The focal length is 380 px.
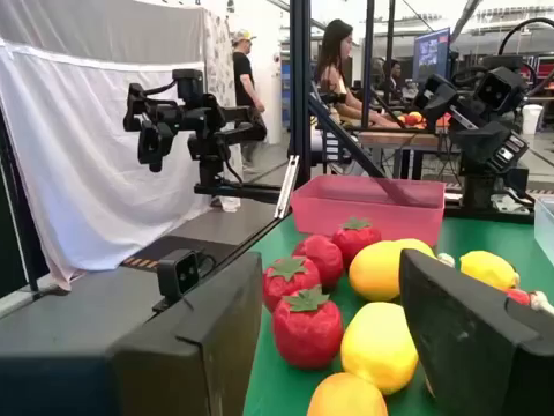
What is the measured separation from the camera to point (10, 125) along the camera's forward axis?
73.50 inches

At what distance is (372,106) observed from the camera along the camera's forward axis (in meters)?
2.358

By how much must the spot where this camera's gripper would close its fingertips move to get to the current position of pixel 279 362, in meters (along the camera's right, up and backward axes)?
(-0.011, -0.129, -0.251)

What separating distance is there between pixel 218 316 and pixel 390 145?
217.0cm

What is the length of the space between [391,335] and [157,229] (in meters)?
2.755

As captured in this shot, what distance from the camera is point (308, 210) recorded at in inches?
25.35

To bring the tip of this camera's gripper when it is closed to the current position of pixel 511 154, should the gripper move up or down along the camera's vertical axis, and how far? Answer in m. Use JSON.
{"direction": "up", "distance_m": 0.103}

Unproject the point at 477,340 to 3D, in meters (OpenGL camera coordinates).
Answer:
(0.037, -0.024, -0.068)

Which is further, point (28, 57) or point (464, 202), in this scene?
point (28, 57)

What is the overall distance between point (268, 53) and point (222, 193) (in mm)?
4035

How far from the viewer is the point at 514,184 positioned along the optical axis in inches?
27.83

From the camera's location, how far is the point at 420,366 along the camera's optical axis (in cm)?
33.1

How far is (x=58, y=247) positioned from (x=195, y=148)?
1.686 m

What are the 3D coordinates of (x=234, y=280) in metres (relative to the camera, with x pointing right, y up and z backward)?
(-0.009, -0.016, -0.086)

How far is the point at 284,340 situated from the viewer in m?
0.331

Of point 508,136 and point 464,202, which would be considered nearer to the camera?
point 508,136

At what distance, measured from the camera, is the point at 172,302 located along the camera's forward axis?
0.447m

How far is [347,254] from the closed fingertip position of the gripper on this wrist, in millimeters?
397

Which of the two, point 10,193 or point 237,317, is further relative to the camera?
point 10,193

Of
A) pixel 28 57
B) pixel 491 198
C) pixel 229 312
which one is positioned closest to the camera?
pixel 229 312

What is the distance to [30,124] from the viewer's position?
6.338 ft

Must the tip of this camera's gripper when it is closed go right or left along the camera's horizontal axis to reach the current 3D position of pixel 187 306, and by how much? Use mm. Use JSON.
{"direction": "left", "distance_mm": 31}

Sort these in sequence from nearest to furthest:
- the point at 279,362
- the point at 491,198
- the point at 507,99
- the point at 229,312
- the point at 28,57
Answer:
the point at 229,312 < the point at 279,362 < the point at 507,99 < the point at 491,198 < the point at 28,57

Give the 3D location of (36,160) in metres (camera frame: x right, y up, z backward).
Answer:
(-1.249, 0.249, -1.979)

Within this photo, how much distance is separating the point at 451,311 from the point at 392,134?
86.48 inches

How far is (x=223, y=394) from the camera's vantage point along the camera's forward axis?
0.070m

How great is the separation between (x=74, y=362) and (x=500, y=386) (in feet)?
0.211
